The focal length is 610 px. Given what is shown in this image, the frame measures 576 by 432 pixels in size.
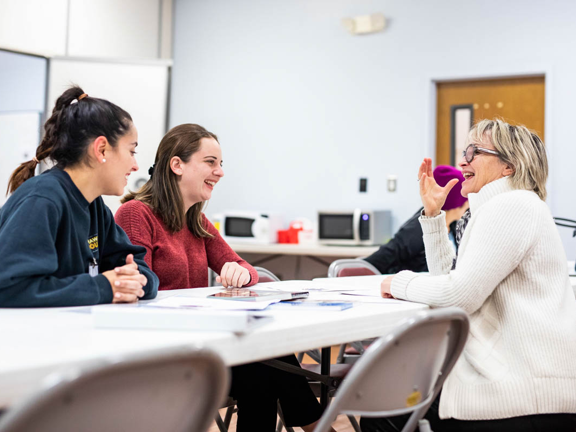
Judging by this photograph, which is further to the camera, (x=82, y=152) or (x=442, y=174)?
(x=442, y=174)

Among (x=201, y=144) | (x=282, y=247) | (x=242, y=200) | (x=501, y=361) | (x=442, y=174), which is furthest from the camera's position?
(x=242, y=200)

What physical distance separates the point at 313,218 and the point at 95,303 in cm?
405

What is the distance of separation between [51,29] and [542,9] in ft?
13.1

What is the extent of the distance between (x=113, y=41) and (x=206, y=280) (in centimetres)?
413

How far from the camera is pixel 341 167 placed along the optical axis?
5193 mm

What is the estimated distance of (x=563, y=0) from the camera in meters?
4.47

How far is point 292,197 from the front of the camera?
5391mm

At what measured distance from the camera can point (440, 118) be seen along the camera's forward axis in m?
4.96

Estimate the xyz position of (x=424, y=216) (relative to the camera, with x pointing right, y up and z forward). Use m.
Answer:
(0.44, 0.00, 1.96)

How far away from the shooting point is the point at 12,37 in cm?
497

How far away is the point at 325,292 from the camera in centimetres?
167

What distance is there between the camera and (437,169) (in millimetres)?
3063

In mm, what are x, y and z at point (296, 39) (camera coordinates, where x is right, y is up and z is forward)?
(72, 1576, 5414)

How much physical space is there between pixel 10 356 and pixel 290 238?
427 cm

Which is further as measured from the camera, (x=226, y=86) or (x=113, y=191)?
(x=226, y=86)

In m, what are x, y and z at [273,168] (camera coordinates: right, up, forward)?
(-0.13, 0.43, 5.48)

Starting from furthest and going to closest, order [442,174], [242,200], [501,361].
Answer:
[242,200]
[442,174]
[501,361]

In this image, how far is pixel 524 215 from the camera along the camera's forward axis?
1.40 meters

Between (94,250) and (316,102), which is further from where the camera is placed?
(316,102)

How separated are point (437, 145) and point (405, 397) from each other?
4.05m

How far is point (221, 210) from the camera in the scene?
568 cm

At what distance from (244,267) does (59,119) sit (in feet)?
2.34
